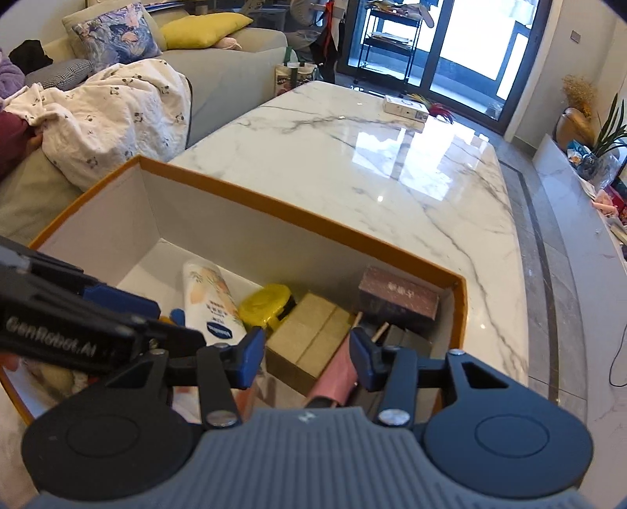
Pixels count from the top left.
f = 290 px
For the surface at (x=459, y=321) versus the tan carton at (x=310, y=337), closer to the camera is the surface at (x=459, y=321).
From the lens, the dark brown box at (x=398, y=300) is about 19 cm away.
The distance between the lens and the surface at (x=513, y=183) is 148 cm.
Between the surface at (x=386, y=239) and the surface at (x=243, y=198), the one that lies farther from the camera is the surface at (x=386, y=239).
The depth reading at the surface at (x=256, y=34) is 114 cm.
